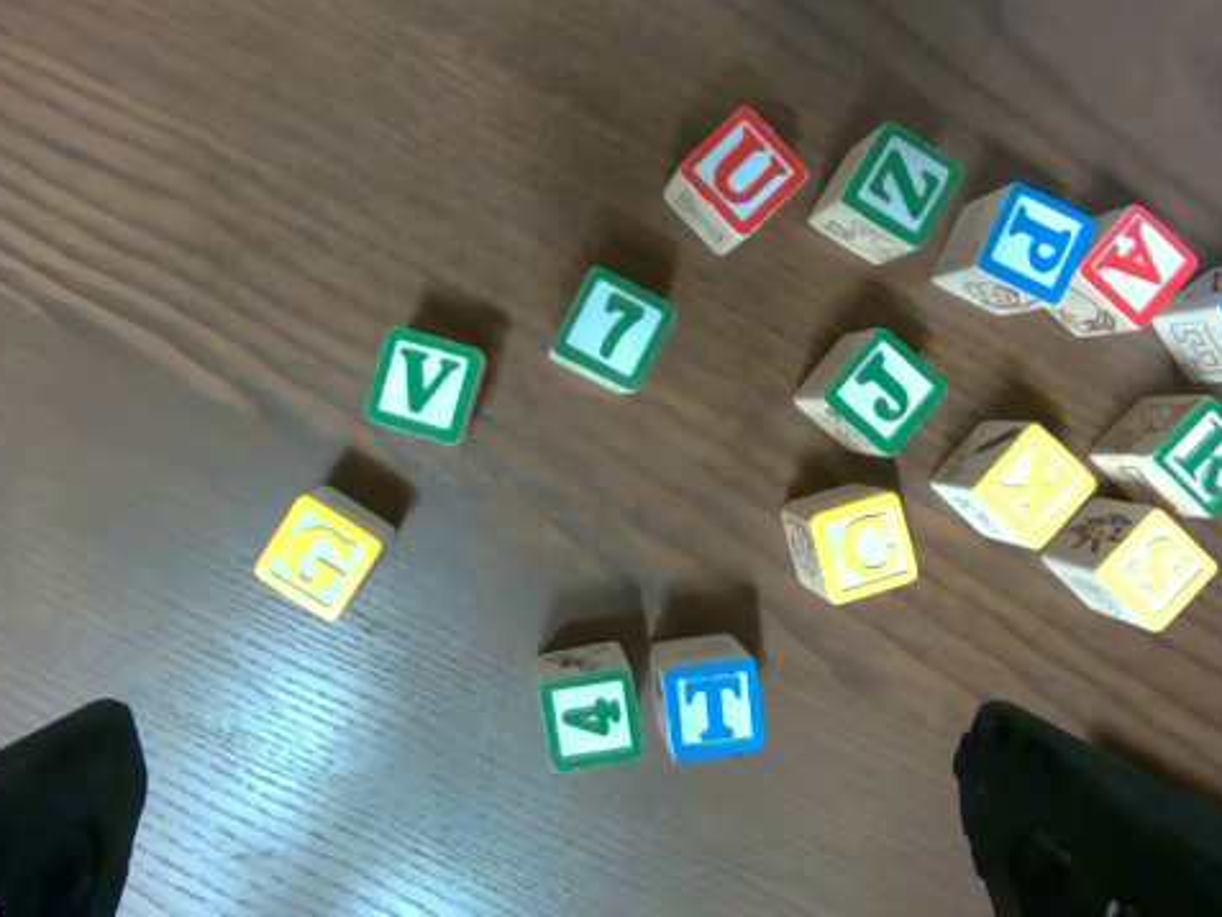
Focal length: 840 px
Input: Is the 5 cm opening of the gripper too small for the B-sided cube at column 733, row 183? (Y/N)
Output: N.
Input: Should the yellow cube at column 329, row 541 go left or right if it is to be horizontally centred in this photo?
Output: Right.
Input: For reaching the yellow cube at column 329, row 541, does the B-sided cube at column 733, row 183 go up or down in the picture?
Output: Down.
Input: Along the horizontal axis of the image, is the yellow cube at column 329, row 541 left or right of the B-sided cube at column 733, row 183?
Output: Left.
